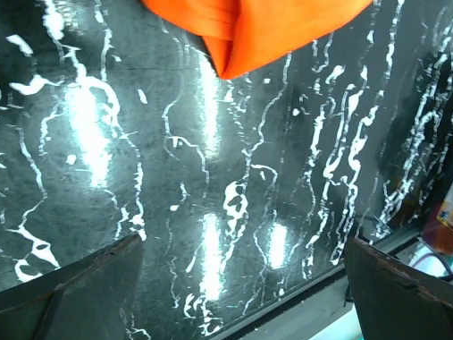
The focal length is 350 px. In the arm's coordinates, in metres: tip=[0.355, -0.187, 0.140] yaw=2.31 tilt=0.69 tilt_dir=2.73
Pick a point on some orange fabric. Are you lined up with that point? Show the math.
Orange fabric: at (250, 21)
Where the gripper would land, going straight down: (131, 138)
Error right in the picture ≈ 0.065 m
Error up in the picture ≈ 0.072 m
Picture right, in the arm's axes = (cos(yaw), sin(yaw)) = (cos(2.31), sin(2.31)) = (-0.674, 0.739)
Picture up, in the arm's axes = (-sin(yaw), cos(yaw)) = (-0.739, -0.674)
Move = error right × picture right + error up × picture up = 0.065 × (-0.674, 0.739) + 0.072 × (-0.739, -0.674) = (-0.097, 0.000) m
Goal = tip + move = (0.355, -0.187) + (-0.097, 0.000) = (0.258, -0.187) m
Length of the move = √((-0.097)² + 0.000²) = 0.097 m
Lined up (within 0.02 m)? 0.097 ≥ 0.02, so no
